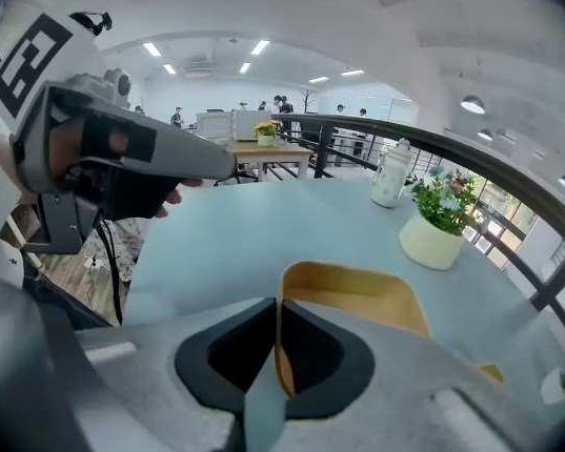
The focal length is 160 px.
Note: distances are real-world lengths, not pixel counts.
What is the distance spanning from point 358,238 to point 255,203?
25.1cm

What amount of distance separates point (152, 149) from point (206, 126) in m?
1.627

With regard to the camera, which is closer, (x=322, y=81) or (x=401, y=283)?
(x=401, y=283)

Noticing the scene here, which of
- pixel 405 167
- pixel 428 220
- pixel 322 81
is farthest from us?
pixel 322 81

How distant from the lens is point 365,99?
12.531ft

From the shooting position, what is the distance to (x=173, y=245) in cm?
25.2

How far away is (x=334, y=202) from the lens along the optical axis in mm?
424

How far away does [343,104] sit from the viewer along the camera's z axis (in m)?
4.248

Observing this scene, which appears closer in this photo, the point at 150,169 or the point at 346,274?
the point at 150,169

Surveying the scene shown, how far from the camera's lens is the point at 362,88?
3.692 meters

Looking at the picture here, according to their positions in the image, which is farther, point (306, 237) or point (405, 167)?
point (405, 167)

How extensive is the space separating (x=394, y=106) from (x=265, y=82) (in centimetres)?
405.4

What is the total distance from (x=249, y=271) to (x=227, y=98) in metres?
5.779

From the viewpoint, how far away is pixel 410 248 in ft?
0.853

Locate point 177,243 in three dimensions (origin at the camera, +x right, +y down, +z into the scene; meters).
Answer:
(-0.191, 0.033, 0.258)

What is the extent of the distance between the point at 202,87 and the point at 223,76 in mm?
745

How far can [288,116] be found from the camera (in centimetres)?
135.8

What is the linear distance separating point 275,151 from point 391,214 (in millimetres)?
781

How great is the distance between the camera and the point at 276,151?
93.7cm

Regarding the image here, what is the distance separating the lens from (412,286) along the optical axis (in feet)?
0.693

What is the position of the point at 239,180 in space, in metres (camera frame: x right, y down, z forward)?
(-0.643, -0.680, 2.258)

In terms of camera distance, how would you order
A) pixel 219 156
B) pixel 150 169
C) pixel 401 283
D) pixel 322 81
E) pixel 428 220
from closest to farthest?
pixel 150 169
pixel 219 156
pixel 401 283
pixel 428 220
pixel 322 81

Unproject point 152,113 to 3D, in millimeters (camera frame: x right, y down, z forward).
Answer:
(-4117, -3516, 3434)
